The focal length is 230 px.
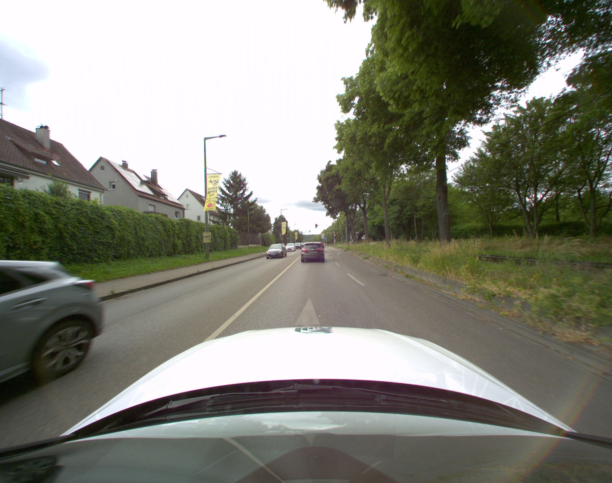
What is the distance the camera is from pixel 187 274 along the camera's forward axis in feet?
39.3

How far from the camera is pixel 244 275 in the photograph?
11.4 m

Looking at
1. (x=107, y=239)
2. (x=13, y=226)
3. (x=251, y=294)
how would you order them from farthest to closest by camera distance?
(x=107, y=239) > (x=13, y=226) > (x=251, y=294)

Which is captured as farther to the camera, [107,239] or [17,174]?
[17,174]

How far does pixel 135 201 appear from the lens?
29.4m

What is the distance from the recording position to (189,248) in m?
20.3

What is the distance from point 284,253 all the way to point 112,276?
20972 mm

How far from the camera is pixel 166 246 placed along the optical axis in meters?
17.1

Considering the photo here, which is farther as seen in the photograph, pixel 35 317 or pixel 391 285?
pixel 391 285

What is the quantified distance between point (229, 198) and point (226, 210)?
2311 millimetres

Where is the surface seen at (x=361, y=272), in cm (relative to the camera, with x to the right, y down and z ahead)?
(243, 153, 1082)

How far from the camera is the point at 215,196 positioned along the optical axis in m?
19.8

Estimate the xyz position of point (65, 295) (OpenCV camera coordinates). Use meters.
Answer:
(-3.16, 0.70, 2.95)

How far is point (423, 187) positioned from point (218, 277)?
36919 mm

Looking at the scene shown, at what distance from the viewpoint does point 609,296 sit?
3.80m

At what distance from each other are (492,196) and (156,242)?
3017 cm

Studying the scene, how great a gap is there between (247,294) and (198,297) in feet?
5.11

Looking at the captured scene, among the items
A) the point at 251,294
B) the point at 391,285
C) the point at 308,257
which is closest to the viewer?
the point at 251,294

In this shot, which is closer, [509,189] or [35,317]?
[35,317]

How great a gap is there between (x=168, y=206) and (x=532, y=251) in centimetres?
4351

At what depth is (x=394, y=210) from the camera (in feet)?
137

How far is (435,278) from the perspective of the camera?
24.2ft

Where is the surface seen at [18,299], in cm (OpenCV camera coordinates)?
(-321, 64, 251)
